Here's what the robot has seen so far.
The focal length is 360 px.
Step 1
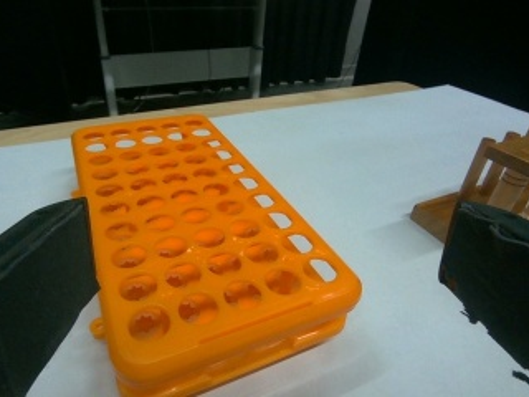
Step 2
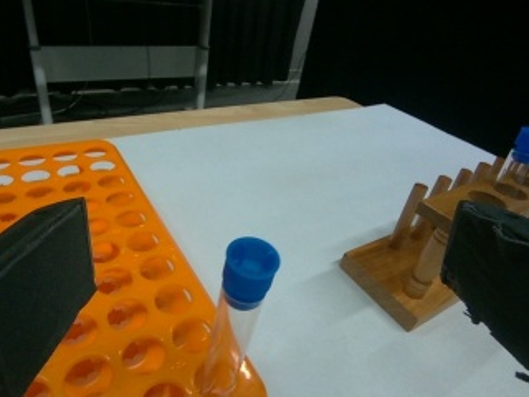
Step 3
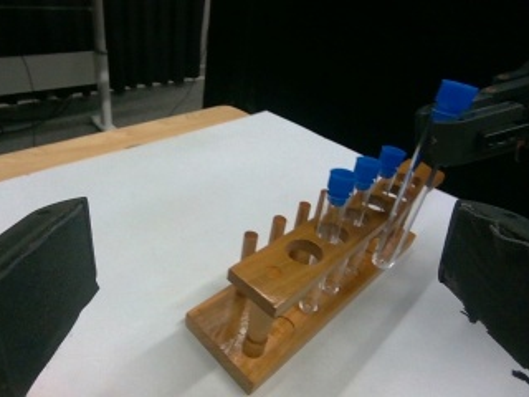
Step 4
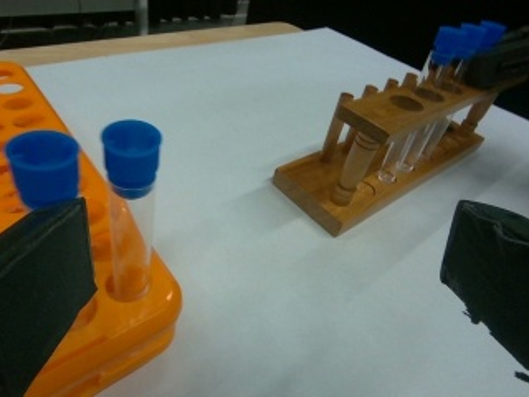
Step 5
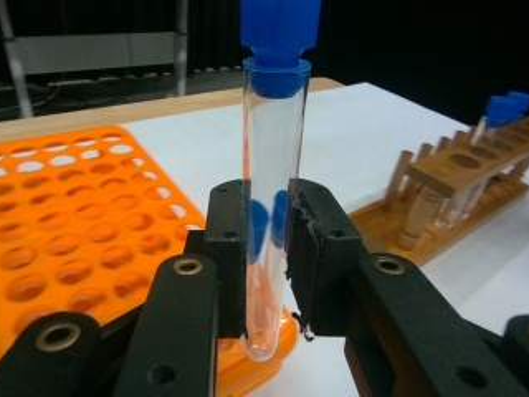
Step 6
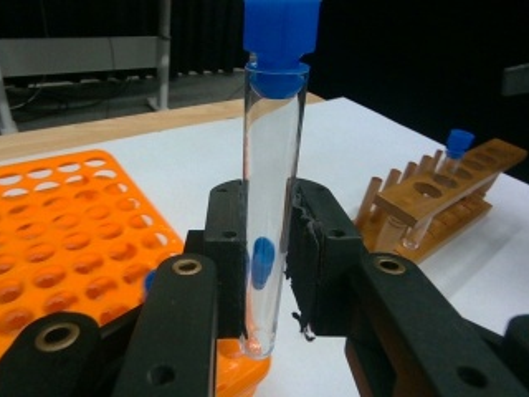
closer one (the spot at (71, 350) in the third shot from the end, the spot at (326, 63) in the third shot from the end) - the spot at (71, 350) in the third shot from the end
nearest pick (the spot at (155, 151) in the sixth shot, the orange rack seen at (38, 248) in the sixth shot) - the orange rack seen at (38, 248) in the sixth shot
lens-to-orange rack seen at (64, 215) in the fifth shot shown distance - 8 in
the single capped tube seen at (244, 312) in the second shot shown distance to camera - 4 in
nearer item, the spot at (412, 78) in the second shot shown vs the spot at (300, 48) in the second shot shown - the spot at (412, 78) in the second shot shown
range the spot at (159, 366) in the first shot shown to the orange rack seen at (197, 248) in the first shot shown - 3 in
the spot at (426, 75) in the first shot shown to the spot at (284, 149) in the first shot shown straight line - 46 in
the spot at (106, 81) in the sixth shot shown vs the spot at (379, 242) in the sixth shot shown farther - the spot at (106, 81) in the sixth shot shown
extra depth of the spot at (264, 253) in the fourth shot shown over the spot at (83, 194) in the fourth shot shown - 2 in
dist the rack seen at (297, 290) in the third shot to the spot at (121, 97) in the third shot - 91 in
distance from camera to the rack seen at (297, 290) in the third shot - 8 in
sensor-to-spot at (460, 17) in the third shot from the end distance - 37 in
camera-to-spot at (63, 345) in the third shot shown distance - 9 in
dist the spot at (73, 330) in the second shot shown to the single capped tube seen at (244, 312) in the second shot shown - 4 in
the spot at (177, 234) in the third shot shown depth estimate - 13 in
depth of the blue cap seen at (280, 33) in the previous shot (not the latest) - 2 in
